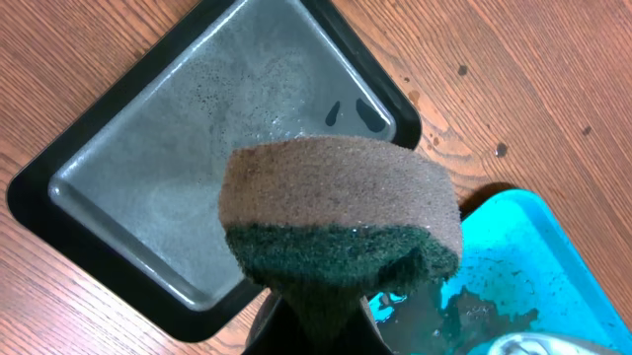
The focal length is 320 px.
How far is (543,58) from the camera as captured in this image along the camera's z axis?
0.31m

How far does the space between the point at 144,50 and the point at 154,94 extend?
36 mm

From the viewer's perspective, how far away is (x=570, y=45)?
312 mm

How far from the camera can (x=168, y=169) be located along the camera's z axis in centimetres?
26.5

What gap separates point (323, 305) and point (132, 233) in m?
0.26

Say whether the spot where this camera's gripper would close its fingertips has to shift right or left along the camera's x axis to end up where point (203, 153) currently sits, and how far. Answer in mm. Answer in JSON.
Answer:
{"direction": "left", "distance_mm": 93}

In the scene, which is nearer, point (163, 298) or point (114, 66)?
point (114, 66)

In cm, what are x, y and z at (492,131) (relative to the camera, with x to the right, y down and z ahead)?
(17.3, -4.6, 31.5)

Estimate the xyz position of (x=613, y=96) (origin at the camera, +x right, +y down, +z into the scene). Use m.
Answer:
(0.309, -0.086, 0.330)

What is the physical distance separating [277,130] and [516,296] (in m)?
0.32

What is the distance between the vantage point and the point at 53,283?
27.6cm

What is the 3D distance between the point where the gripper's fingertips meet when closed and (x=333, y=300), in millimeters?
31

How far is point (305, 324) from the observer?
66mm

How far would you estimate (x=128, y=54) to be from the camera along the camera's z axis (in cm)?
25.1

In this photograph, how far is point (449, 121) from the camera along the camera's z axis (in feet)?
1.00

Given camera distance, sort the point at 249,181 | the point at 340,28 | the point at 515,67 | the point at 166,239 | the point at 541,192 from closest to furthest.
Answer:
the point at 249,181, the point at 340,28, the point at 166,239, the point at 515,67, the point at 541,192

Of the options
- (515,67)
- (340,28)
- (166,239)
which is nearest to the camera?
(340,28)

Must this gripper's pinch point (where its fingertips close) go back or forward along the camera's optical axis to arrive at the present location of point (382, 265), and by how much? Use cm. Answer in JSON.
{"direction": "back", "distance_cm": 2.8}

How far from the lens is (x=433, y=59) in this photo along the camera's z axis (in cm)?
29.2

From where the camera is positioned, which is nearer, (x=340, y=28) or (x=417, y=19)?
(x=340, y=28)

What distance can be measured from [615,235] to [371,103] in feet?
1.09

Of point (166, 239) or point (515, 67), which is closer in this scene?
point (166, 239)

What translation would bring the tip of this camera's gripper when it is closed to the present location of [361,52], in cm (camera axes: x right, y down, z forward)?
(3.6, -13.2, 15.4)

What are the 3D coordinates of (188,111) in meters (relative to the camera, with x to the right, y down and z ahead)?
(-0.104, -0.054, 0.259)

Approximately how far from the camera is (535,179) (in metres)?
0.33

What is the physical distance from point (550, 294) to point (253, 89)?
15.38 inches

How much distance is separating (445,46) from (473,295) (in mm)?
257
